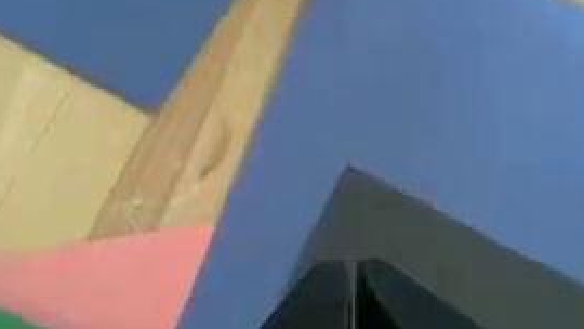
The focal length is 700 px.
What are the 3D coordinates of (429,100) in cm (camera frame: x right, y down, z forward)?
(3.9, -1.8, 20.4)

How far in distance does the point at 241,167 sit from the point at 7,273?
0.06 metres

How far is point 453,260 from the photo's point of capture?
7.31 inches

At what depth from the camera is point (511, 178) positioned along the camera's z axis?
0.655 feet

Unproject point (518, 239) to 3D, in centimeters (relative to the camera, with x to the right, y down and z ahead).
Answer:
(6.1, 2.0, 19.3)

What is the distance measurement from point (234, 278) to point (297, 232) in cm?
2.0

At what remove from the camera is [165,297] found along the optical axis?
166 mm

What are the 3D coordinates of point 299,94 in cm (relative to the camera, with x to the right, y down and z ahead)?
(0.2, -1.9, 19.5)

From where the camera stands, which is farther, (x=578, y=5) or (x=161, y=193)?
(x=578, y=5)

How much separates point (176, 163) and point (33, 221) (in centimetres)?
3.8

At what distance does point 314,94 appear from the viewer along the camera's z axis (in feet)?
0.64

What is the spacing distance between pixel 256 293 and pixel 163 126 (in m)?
0.05

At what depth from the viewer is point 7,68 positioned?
0.18 meters

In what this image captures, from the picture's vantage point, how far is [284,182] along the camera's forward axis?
0.18 metres

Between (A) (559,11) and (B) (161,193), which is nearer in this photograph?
(B) (161,193)

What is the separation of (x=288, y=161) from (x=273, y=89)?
0.02m

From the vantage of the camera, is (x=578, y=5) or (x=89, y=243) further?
(x=578, y=5)

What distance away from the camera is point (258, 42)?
198 mm

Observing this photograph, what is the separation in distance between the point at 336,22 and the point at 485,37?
0.05 metres

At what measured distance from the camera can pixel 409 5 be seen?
0.21 metres

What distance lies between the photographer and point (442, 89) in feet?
0.68
